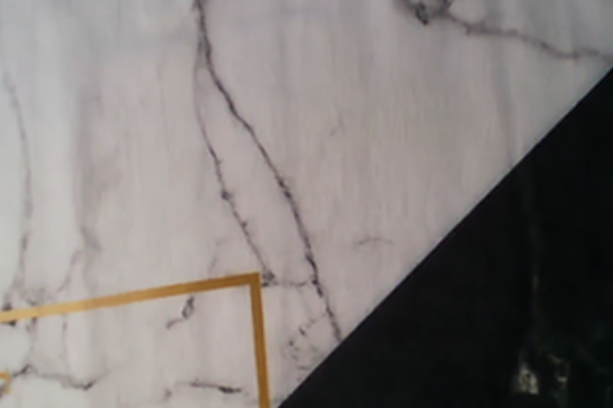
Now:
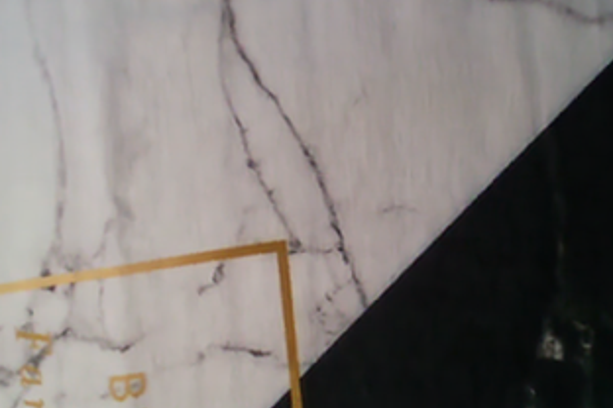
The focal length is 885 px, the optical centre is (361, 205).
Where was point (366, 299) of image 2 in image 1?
[340, 333]
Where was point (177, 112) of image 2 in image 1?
[150, 142]
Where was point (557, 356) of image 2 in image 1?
[532, 390]
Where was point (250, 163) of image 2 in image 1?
[224, 194]
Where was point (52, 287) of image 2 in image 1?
[13, 322]
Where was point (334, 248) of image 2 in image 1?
[309, 280]
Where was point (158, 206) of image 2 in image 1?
[127, 237]
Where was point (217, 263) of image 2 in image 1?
[187, 297]
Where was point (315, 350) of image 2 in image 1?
[286, 386]
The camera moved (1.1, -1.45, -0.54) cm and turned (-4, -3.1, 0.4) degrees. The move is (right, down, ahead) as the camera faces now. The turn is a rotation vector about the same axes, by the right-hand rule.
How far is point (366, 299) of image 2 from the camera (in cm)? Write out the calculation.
In image 1: (340, 333)
Lens distortion: small
Corrected for the turn = (340, 333) rotated by (4, 3.1, -0.4) degrees = (389, 270)
Disparity in y = 270 − 299 = -29 px
Pixels from centre = 270 − 205 = 65 px
Depth = (focal length × move down − pixels from centre × move ahead) ÷ disparity = (885 × (-1.45) − 65 × (-0.54)) ÷ (-29) = (-1283.25 − (-35.1)) ÷ (-29) = -1248.15 ÷ (-29) = 43.0 cm
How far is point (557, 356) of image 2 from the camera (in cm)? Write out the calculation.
In image 1: (532, 390)
Lens distortion: small
Corrected for the turn = (532, 390) rotated by (4, 3.1, -0.4) degrees = (581, 327)
Disparity in y = 327 − 356 = -29 px
Pixels from centre = 327 − 205 = 122 px
Depth = (focal length × move down − pixels from centre × move ahead) ÷ disparity = (885 × (-1.45) − 122 × (-0.54)) ÷ (-29) = (-1283.25 − (-65.88)) ÷ (-29) = -1217.37 ÷ (-29) = 42.0 cm
